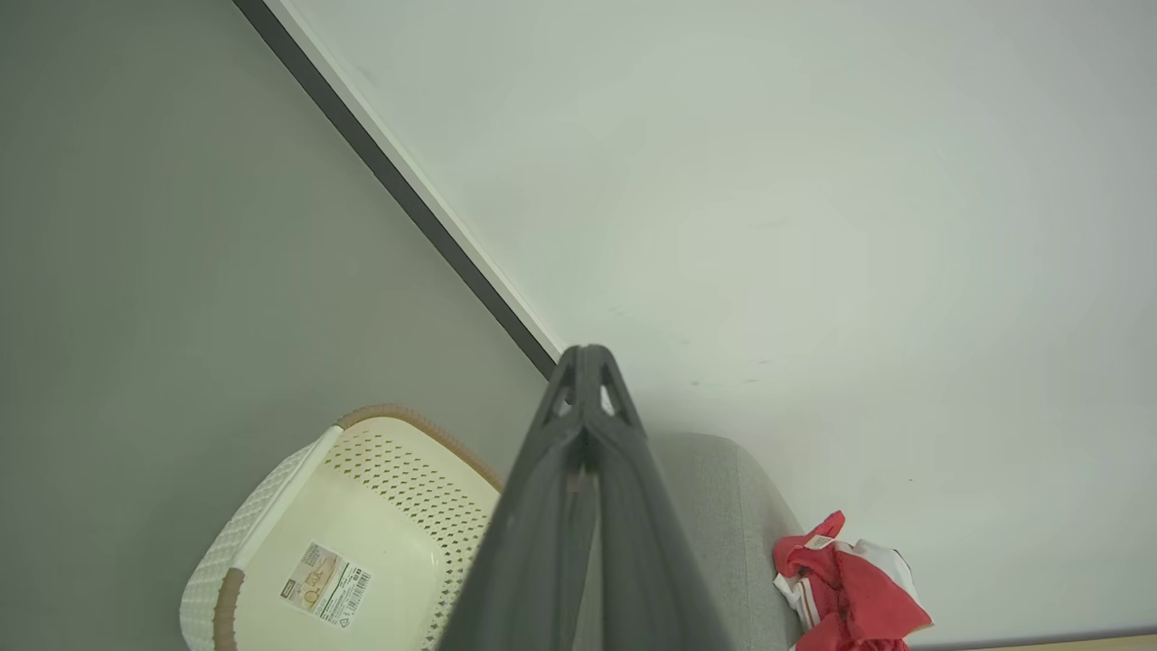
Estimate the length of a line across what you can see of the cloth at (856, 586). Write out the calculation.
Real size ≈ 14.5 cm
Opposite edges: (796, 612), (907, 566)
Apparent size = √((907 - 796)² + (612 - 566)²) = 120 px
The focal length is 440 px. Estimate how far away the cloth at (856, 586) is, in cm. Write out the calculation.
Depth = focal length × real size / apparent size = 440 × 14.5 / 120 = 53.2 cm
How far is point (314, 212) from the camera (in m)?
0.565
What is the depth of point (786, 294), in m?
0.656
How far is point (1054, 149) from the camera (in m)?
0.483
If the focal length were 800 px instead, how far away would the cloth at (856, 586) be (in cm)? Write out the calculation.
Depth = focal length × real size / apparent size = 800 × 14.5 / 120 = 96.7 cm
